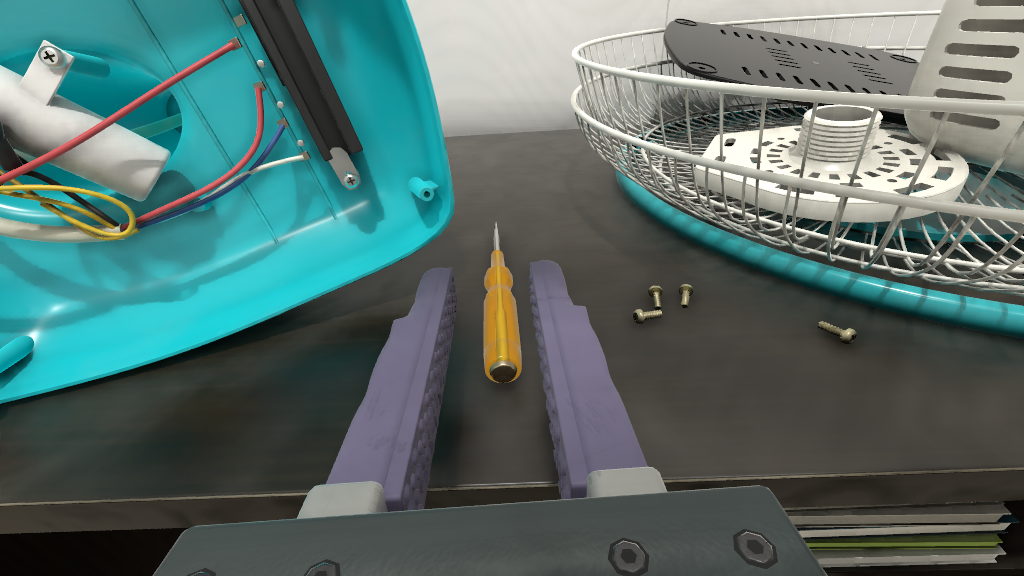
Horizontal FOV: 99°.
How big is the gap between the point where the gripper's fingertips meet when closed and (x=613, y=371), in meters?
0.061

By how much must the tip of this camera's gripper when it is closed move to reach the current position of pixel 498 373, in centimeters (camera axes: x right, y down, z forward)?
(0.2, 3.5, 0.2)

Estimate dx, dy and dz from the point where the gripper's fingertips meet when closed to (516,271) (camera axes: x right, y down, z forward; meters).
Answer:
(0.010, -0.008, 0.082)

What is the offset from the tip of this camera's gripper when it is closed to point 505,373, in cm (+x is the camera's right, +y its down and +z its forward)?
(0.5, 3.5, 0.2)

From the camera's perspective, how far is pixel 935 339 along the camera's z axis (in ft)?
0.602

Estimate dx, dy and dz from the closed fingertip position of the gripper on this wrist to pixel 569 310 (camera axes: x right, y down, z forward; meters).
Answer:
(0.024, 0.008, -0.041)

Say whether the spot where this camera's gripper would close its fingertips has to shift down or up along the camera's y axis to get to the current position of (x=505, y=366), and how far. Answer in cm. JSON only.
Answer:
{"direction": "down", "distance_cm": 3.2}

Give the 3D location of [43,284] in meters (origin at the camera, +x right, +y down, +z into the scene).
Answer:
(-0.226, -0.002, 0.211)

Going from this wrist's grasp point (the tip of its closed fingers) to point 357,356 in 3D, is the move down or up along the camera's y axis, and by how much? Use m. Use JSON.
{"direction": "down", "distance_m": 0.032}

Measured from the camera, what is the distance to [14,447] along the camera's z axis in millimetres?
164

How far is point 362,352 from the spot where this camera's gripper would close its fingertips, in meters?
0.074

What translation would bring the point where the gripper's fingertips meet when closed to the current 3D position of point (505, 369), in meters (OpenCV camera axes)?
(0.005, 0.033, 0.001)

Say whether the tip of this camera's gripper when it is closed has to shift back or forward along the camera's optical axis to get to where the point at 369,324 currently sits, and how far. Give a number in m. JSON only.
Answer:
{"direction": "forward", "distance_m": 0.047}

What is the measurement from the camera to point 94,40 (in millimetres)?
190

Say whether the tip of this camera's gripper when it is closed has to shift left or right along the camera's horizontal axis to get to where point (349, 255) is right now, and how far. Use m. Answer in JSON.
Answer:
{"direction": "left", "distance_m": 0.080}

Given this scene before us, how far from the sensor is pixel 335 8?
0.212 meters

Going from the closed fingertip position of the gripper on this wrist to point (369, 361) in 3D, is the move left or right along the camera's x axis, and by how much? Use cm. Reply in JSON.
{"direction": "left", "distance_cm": 5.5}
